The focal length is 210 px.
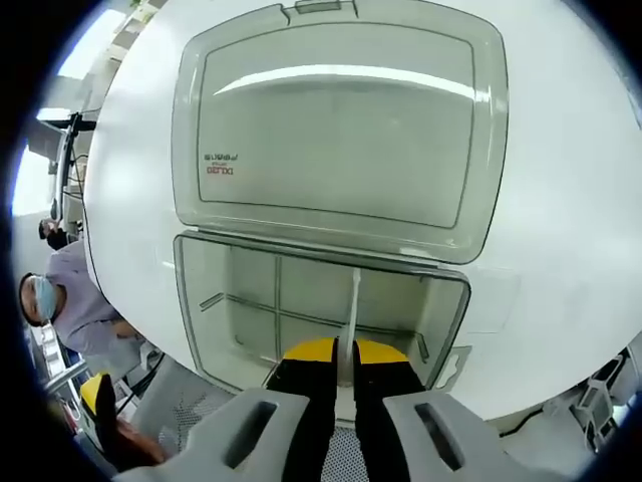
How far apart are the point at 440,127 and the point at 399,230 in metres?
0.05

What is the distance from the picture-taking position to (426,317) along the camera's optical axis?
0.420 feet

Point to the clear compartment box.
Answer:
(321, 311)

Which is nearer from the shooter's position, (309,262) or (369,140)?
(369,140)

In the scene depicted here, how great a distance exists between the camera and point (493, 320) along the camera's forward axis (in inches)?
4.93

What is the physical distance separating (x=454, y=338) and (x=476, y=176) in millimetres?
75

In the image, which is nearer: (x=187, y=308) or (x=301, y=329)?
(x=187, y=308)

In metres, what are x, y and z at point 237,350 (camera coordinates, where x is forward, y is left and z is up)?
(0.161, 0.093, -0.097)

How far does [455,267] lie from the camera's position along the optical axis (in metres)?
0.12

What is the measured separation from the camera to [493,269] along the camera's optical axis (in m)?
0.12

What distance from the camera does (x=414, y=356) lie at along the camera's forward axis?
125mm

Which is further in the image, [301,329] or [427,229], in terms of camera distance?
[301,329]

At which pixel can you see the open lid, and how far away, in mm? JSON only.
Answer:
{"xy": [326, 126], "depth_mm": 80}

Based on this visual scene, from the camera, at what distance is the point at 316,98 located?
7.5 cm

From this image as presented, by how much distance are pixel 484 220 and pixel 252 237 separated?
10.8cm

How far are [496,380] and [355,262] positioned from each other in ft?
0.66

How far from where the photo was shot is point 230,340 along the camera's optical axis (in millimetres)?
161

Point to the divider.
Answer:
(354, 313)

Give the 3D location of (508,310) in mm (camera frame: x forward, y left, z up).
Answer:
(122, -134, -52)

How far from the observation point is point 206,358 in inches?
4.90

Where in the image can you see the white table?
(562, 201)
